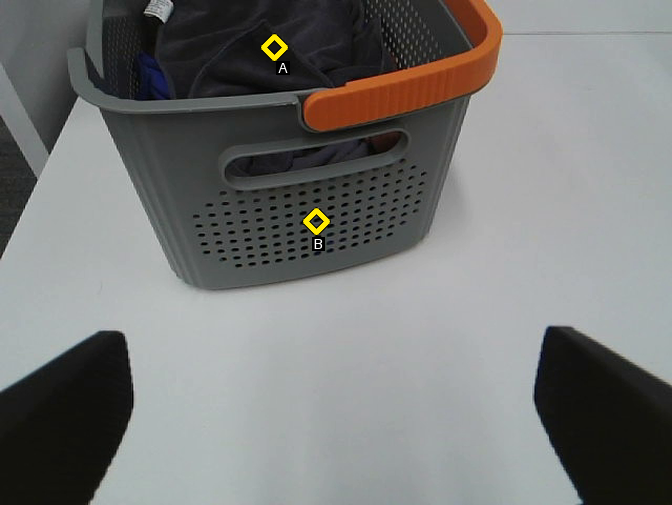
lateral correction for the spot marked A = left
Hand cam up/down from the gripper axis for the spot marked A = up
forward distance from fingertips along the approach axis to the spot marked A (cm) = 40.5
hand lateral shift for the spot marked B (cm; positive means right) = -0.9
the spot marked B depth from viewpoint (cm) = 37.2
